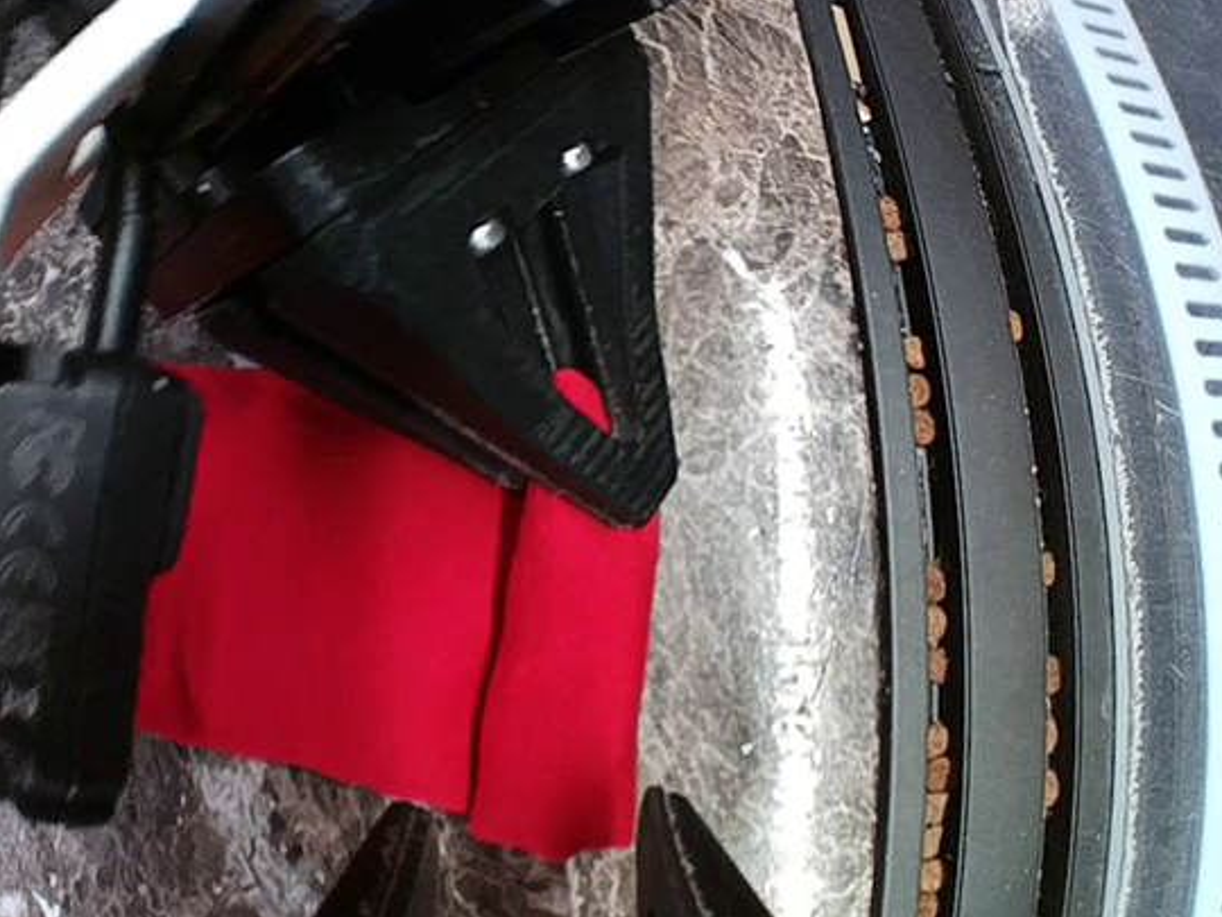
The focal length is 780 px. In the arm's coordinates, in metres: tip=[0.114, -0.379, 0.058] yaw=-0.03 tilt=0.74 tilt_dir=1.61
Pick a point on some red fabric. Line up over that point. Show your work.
Red fabric: at (394, 626)
Spot straight below the gripper: (546, 789)
Gap right in the picture ≈ -0.028 m
Gap up in the picture ≈ 0.029 m
Picture right, in the arm's axes = (cos(yaw), sin(yaw)) = (cos(-0.03), sin(-0.03)) = (1.000, -0.030)
Picture up, in the arm's axes = (-sin(yaw), cos(yaw)) = (0.030, 1.000)
Move = gap right * picture right + gap up * picture up = -0.028 * (1.000, -0.030) + 0.029 * (0.030, 1.000) = (-0.027, 0.030) m
Goal = tip + move = (0.114, -0.379) + (-0.027, 0.030) = (0.087, -0.349) m
Distance to move = sqrt((-0.027)^2 + 0.030^2) = 0.040 m
Lined up already (within 0.02 m)? 0.040 >= 0.02, so no
